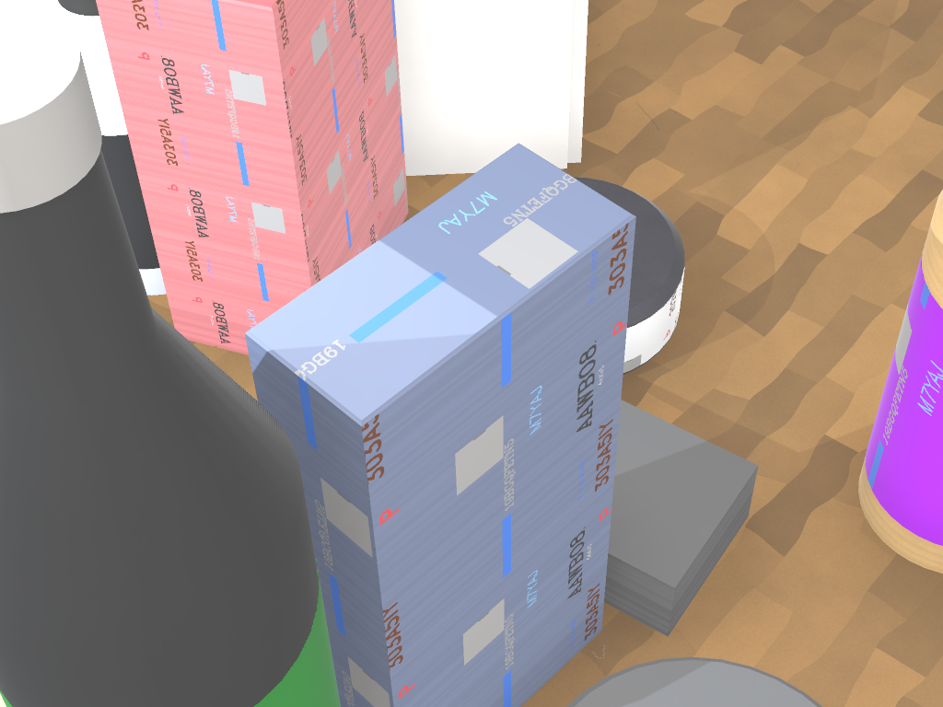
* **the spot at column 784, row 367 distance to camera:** 0.593 m
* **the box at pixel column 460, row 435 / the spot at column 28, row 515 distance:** 0.114 m
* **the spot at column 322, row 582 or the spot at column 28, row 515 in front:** the spot at column 28, row 515
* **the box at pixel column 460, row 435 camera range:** 0.369 m
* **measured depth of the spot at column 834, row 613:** 0.520 m
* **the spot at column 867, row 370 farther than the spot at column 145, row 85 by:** 0.081 m
